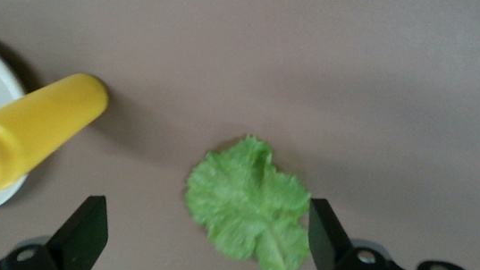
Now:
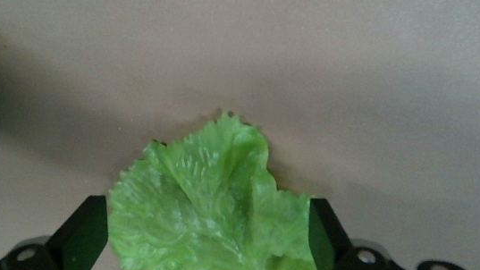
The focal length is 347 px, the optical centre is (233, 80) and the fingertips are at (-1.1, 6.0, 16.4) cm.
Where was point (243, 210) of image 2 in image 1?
[259, 185]
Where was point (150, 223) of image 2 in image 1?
[210, 195]
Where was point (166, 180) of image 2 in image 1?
[218, 171]
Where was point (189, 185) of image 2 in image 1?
[231, 173]
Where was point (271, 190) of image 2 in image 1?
[273, 173]
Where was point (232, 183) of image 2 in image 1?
[253, 171]
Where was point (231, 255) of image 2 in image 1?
[253, 210]
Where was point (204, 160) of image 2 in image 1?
[238, 160]
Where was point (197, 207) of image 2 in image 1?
[234, 185]
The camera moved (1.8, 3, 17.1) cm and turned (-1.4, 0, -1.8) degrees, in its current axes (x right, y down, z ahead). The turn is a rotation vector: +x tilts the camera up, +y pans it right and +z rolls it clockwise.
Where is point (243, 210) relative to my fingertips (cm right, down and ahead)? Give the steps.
Same point in image 1: (259, 185)
Lens distortion: small
Without the rotation = (259, 185) rotated by (1.4, 0, 1.8) degrees = (256, 177)
Disparity in y = 177 - 210 = -33 px
Pixels from centre = 177 - 80 = 97 px
Depth = (focal length * move down - pixels from centre * move ahead) / disparity = (347 * 3 - 97 * 17.1) / (-33) = (1041 - 1658.7) / (-33) = -617.7 / (-33) = 18.7 cm
Right of the camera = (x - centre x) * depth / focal length = (243 - 233) * 18.7 / 347 = 0.5 cm
Down from the camera = (y - centre y) * depth / focal length = (210 - 80) * 18.7 / 347 = 7.0 cm
Offset = (right, down, depth) - fingertips = (0.5, 7.0, 18.7) - (-1.1, 6.0, 16.4) = (1.6, 1.0, 2.3) cm
Between the fingers? no
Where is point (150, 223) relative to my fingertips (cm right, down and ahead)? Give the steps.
Same point in image 1: (210, 195)
Lens distortion: small
Without the rotation = (210, 195) rotated by (1.4, 0, 1.8) degrees = (207, 185)
Disparity in x = 207 - 150 = 57 px
Pixels from centre = 207 - 233 = -26 px
Depth = (focal length * move right - pixels from centre * move ahead) / disparity = (347 * 1.8 - (-26) * 17.1) / 57 = (624.6 - (-444.6)) / 57 = 1069.2 / 57 = 18.8 cm
Right of the camera ~ -4.5 cm
Down from the camera ~ 7.9 cm
Offset = (right, down, depth) - fingertips = (-4.5, 7.9, 18.8) - (-1.1, 6.0, 16.4) = (-3.4, 1.9, 2.4) cm
Between the fingers? no
